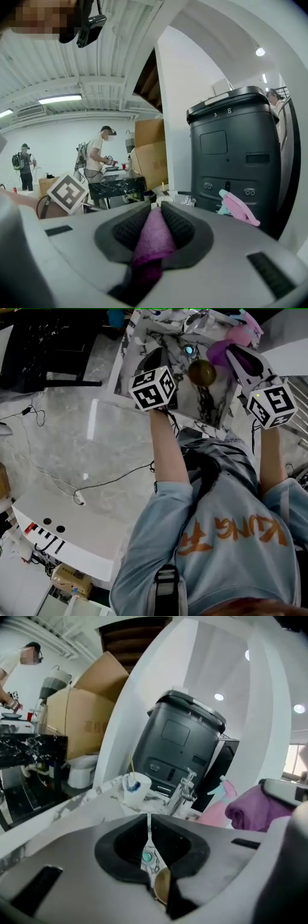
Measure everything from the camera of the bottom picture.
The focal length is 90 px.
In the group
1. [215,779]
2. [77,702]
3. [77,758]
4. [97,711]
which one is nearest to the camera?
[77,702]

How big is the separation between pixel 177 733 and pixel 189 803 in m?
0.421

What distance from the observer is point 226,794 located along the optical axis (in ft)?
0.786

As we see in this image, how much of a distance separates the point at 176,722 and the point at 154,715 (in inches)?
6.07

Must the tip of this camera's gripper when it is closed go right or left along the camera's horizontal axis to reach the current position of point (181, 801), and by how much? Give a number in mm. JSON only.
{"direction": "right", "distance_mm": 83}

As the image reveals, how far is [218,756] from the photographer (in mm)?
796

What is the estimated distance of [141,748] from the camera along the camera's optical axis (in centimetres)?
58.5

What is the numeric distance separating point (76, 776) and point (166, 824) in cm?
102.6

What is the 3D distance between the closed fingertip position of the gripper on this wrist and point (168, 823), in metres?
0.030

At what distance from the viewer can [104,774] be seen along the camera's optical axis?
0.631 m

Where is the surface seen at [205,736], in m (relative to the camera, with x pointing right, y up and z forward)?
(0.340, 0.223, 0.540)

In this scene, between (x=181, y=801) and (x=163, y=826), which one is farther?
(x=181, y=801)

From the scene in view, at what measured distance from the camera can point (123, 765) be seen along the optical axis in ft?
2.712

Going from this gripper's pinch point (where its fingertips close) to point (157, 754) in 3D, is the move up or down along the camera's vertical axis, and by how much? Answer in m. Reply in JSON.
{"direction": "up", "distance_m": 0.148}

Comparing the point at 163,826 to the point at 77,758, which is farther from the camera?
the point at 77,758

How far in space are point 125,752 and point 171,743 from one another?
430 millimetres

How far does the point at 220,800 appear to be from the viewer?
248 millimetres

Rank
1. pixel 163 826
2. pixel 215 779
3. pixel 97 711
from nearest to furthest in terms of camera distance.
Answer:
pixel 163 826 < pixel 97 711 < pixel 215 779

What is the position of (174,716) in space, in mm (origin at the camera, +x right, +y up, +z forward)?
(126, 327, 508)

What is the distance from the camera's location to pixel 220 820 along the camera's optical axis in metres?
0.226

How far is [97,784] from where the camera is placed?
65.6 centimetres

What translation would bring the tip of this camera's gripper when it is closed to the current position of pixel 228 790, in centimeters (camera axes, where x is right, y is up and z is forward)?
(22.9, -1.1, 12.7)

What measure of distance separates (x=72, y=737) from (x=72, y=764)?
357 millimetres

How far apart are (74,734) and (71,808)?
0.565 m

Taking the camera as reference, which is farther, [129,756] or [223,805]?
[129,756]

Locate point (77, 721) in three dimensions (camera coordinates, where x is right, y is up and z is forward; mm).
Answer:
(-482, 311, 426)

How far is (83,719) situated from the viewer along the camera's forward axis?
0.464 meters
